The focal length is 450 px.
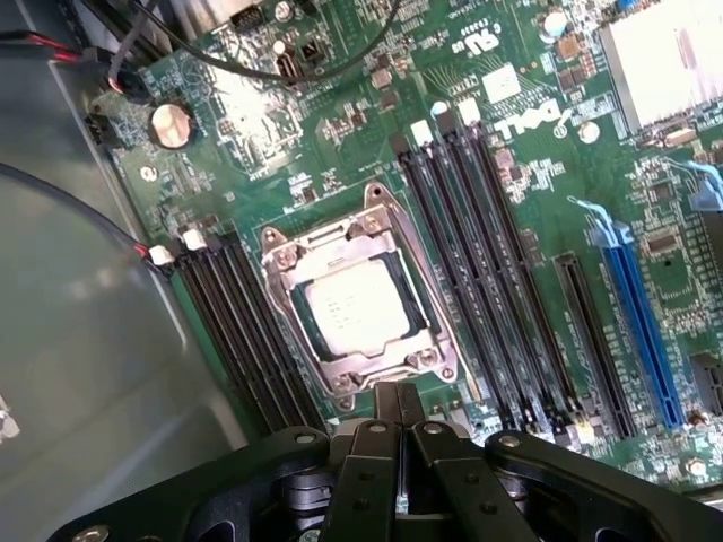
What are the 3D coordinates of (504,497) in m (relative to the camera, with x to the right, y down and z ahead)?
(0.026, 0.040, 0.079)

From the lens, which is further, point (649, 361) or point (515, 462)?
point (649, 361)

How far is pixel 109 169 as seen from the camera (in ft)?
0.739

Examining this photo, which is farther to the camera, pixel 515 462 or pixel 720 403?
pixel 720 403

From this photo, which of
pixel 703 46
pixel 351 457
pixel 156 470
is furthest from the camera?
pixel 156 470

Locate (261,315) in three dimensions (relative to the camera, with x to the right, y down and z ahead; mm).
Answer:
(-51, 20, 229)

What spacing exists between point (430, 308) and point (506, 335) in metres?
0.037

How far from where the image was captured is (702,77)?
16.7 centimetres

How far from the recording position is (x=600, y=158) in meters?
0.188

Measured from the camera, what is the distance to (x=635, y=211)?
0.625 ft

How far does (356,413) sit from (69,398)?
5.17 inches

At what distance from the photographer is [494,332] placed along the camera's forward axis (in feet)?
0.687

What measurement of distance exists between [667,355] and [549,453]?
5.66 inches

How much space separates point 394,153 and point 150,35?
148 mm

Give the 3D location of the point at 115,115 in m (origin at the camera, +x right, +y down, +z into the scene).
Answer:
(-0.123, -0.081, 0.221)

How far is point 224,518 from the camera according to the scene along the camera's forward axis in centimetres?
8.6

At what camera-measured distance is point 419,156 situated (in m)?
0.193

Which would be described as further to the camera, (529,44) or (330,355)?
(330,355)

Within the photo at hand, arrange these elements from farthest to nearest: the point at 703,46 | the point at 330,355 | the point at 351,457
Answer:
1. the point at 330,355
2. the point at 703,46
3. the point at 351,457

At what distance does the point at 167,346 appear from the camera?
223 millimetres

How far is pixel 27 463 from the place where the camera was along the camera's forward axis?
143mm

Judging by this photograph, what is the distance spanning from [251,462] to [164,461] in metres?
0.130

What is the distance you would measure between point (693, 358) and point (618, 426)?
0.045 metres
